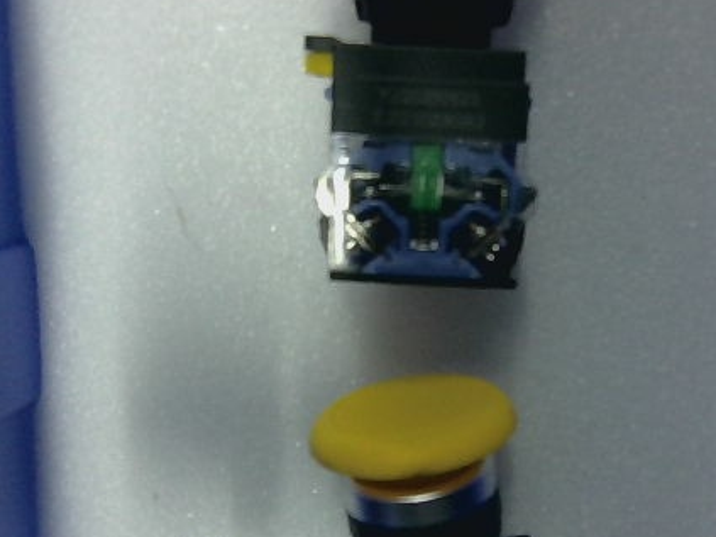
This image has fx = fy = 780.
**Question:** What's the 3D distance the spot at pixel (649, 99) to the spot at pixel (358, 343), in centimetres? Reply in plain English.
**Answer:** A straight line from the spot at pixel (649, 99) to the spot at pixel (358, 343) would be 7.7 centimeters long.

**Question:** Estimate the distance between the camera and the spot at pixel (474, 187). (Unit: centimetres) Reply in plain English.
**Answer:** The spot at pixel (474, 187) sits 13.0 centimeters from the camera.

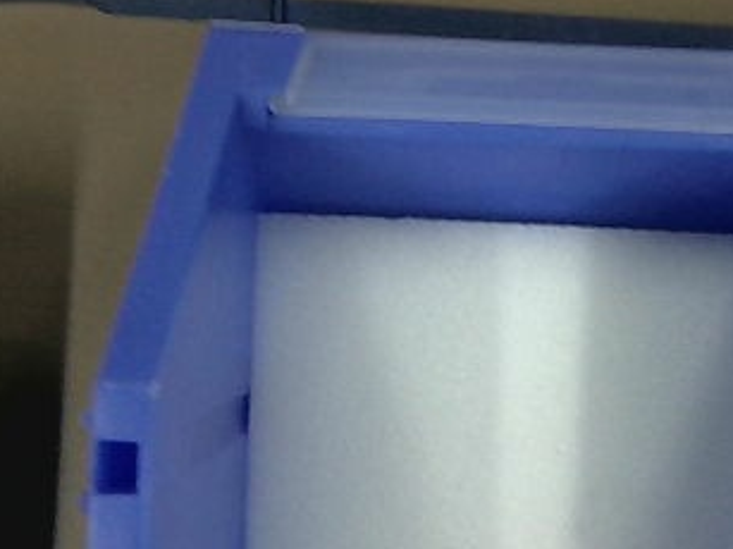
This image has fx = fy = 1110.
**Question:** What's the 3D distance the spot at pixel (679, 25) to the spot at pixel (707, 63), in centimetres? Reply in plain English.
**Answer:** A straight line from the spot at pixel (679, 25) to the spot at pixel (707, 63) would be 5.5 centimeters long.

**Question:** Estimate the distance between the camera and the spot at pixel (722, 278). (Unit: centimetres) Reply in plain English.
**Answer:** The spot at pixel (722, 278) sits 32.1 centimeters from the camera.

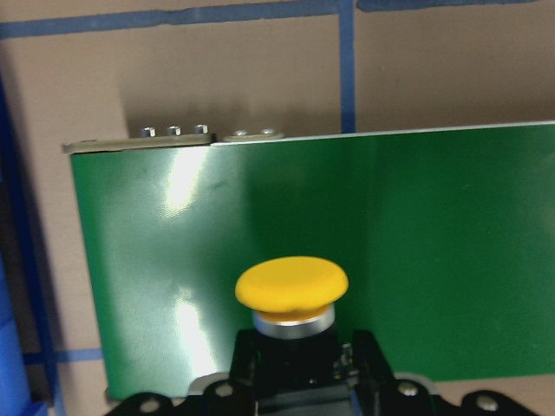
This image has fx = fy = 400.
**Question:** What's the 3D distance the spot at pixel (319, 376) to the spot at pixel (376, 238), in centimetres? Reply in plain English.
**Answer:** A straight line from the spot at pixel (319, 376) to the spot at pixel (376, 238) would be 10.8 centimeters long.

**Question:** Estimate the distance between the camera and the spot at pixel (221, 324). (Unit: centimetres) Reply in plain English.
**Answer:** The spot at pixel (221, 324) sits 24.1 centimeters from the camera.

